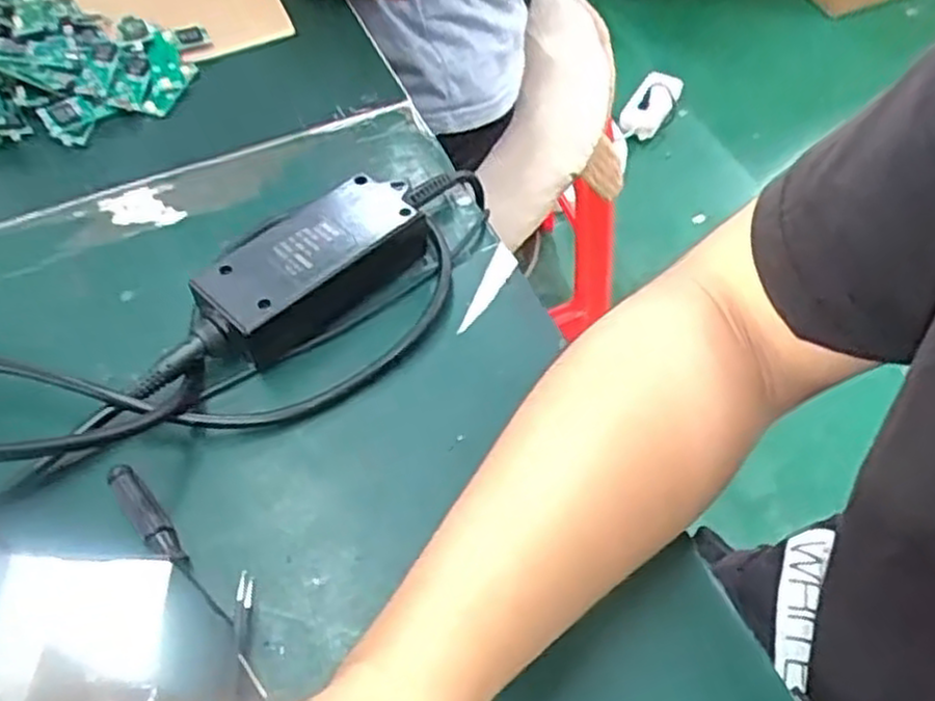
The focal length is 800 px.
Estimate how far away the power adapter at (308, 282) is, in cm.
41.5
